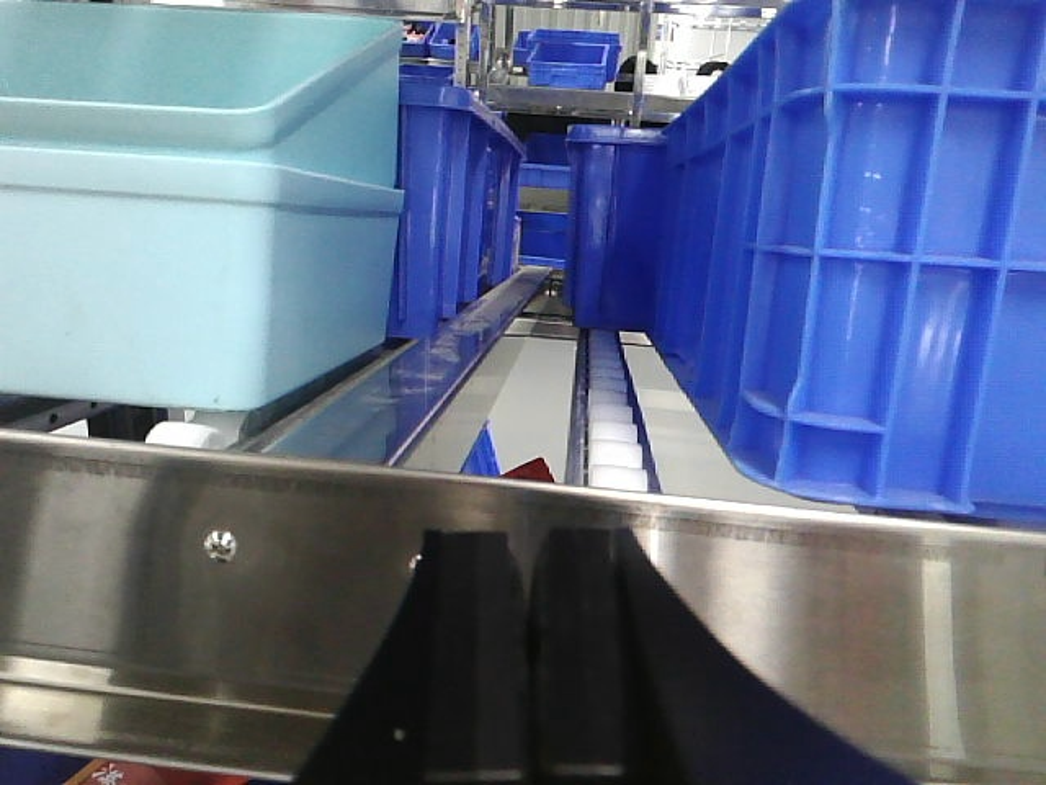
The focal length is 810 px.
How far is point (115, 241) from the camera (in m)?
0.32
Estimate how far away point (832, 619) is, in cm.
21.8
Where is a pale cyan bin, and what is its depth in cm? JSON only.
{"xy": [169, 278], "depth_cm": 32.5}
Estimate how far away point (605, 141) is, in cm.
66.8
